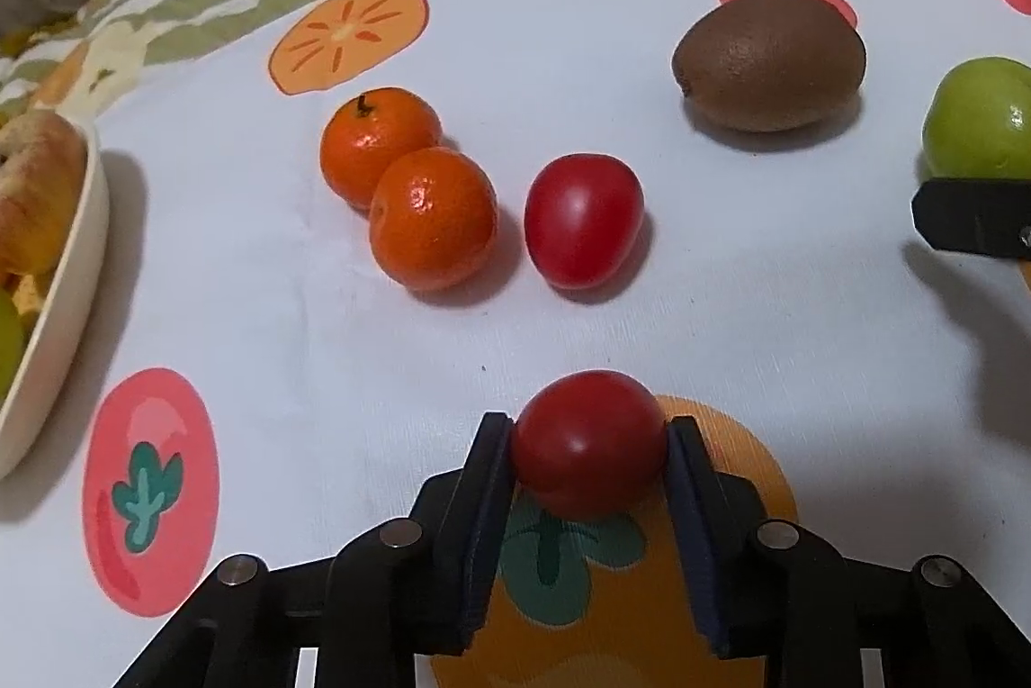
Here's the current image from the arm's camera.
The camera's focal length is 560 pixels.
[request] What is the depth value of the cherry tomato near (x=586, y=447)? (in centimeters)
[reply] about 10.3 centimeters
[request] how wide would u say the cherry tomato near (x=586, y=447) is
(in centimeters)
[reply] about 3.2 centimeters
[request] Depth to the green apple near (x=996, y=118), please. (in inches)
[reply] about 4.6 inches
